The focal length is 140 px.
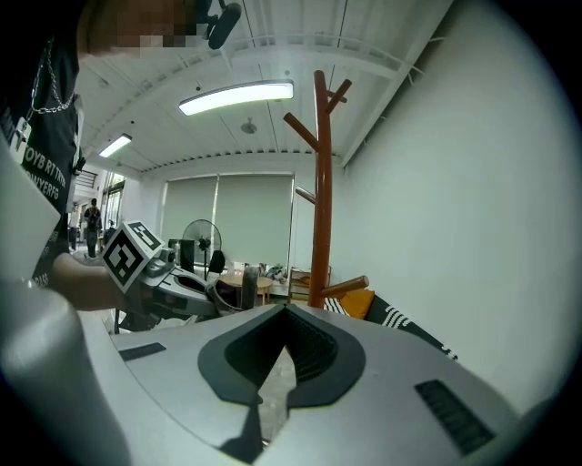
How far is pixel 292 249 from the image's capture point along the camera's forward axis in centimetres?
224.7

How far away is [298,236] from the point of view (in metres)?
2.25

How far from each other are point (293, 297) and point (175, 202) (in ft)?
9.95

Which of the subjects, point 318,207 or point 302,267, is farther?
point 302,267

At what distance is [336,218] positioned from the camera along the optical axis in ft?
7.23

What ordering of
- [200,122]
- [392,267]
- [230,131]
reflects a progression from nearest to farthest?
[392,267], [200,122], [230,131]

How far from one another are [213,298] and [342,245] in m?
2.22

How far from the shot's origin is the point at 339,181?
7.289 feet

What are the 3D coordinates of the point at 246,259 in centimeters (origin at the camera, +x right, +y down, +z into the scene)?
(-76.7, 45.0, 237.8)

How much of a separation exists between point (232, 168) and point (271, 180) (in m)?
0.78

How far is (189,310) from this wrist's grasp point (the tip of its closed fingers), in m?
0.15

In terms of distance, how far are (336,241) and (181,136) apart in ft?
9.89

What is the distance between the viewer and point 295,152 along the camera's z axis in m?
2.19

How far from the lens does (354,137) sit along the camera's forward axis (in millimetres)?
1549

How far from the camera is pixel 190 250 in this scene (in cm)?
200.7

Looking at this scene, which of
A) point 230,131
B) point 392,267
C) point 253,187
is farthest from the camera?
point 253,187

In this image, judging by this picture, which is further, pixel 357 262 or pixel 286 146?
pixel 286 146

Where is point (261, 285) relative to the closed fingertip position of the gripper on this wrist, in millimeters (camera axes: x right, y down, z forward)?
(-408, 689, 1819)

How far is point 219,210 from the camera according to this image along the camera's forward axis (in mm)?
2393

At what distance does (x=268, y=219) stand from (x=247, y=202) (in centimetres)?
50.1

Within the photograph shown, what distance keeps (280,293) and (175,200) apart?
2880 millimetres

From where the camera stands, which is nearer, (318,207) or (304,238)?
(318,207)

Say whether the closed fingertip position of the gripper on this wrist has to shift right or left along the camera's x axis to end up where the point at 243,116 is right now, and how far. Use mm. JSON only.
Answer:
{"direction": "left", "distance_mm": 566}

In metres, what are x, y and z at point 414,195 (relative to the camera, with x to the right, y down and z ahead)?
(0.956, -0.304, 0.822)

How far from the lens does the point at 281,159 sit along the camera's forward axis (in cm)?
224.2

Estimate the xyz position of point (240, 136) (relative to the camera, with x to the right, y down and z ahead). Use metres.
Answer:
(-0.742, -1.476, 1.753)

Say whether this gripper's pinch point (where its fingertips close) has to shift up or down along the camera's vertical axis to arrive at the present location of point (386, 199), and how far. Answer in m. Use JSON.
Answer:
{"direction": "up", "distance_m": 0.405}
